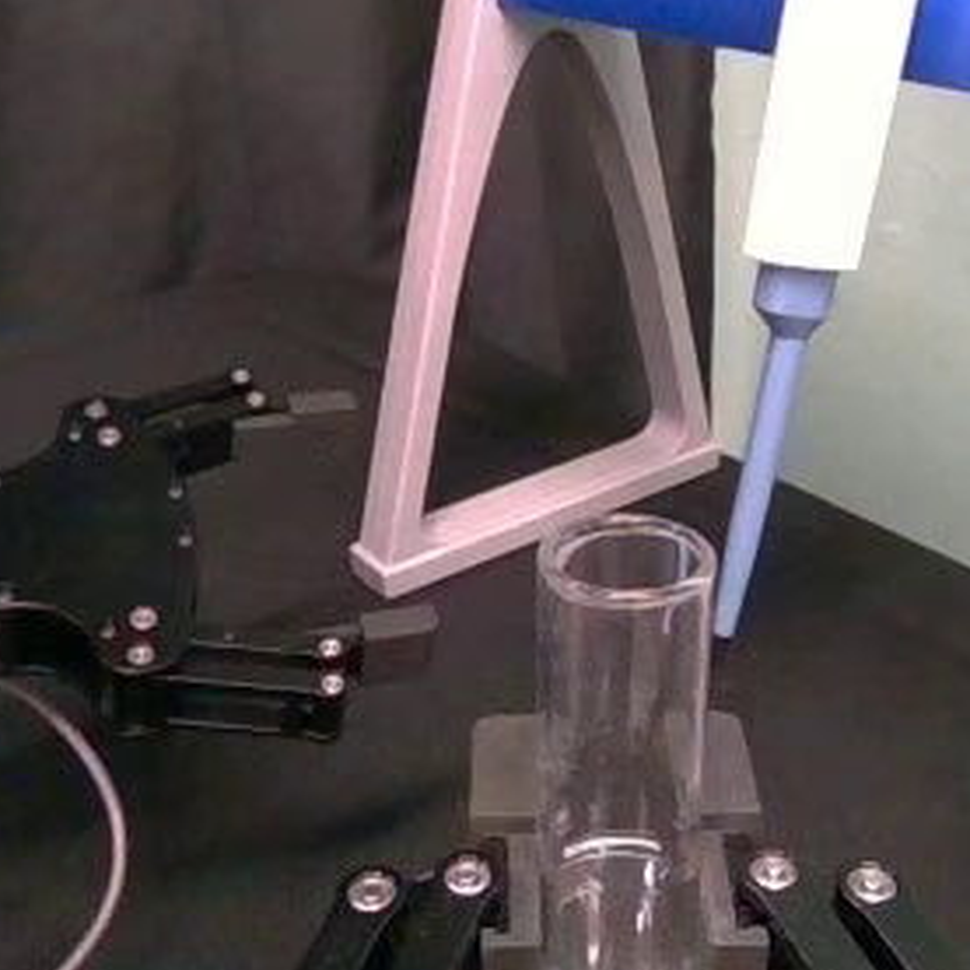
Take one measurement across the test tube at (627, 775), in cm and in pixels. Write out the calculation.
Physical size ~ 1.6 cm
Endpoints: (541, 775), (698, 775)
Size in pixels = 698 - 541 = 157 px
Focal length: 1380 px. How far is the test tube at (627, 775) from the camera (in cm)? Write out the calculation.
Distance = focal length * physical size / size in pixels = 1380 * 1.6 / 157 = 14.1 cm
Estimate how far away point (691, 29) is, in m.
0.390
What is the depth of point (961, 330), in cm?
84.0
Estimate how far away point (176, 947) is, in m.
0.360
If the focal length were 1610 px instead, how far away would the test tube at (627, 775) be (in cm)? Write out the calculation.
Distance = focal length * physical size / size in pixels = 1610 * 1.6 / 157 = 16.4 cm
